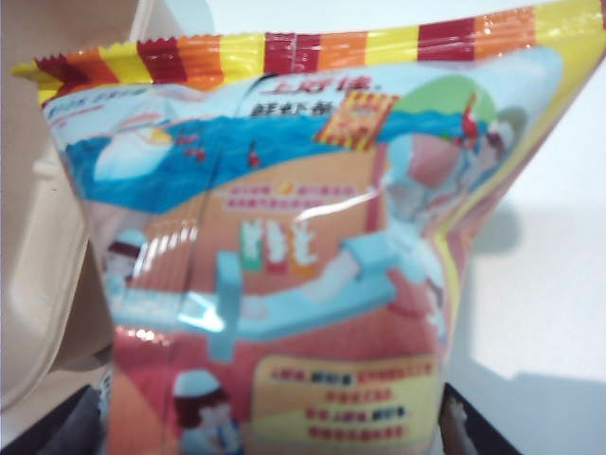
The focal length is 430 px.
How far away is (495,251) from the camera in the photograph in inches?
5.45

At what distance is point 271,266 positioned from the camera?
0.064m

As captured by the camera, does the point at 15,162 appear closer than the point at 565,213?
No

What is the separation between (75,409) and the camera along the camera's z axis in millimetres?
79

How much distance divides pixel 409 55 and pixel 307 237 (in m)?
0.048

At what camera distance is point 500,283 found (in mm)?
136

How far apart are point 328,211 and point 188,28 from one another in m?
0.177

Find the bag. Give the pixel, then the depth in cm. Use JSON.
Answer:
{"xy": [283, 265], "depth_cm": 6.3}

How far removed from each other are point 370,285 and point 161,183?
0.040 metres

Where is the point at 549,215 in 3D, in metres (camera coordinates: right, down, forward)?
(0.075, -0.003, 0.135)

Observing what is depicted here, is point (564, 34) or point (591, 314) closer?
point (564, 34)

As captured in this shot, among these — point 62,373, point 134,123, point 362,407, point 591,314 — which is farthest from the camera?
point 62,373

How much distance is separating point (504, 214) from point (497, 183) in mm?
67

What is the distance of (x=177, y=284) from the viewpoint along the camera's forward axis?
0.066m

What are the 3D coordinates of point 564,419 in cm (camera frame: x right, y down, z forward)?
(7.4, 5.6, 12.4)

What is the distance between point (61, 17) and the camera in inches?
8.15

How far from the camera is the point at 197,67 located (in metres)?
0.106

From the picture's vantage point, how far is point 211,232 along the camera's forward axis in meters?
0.067
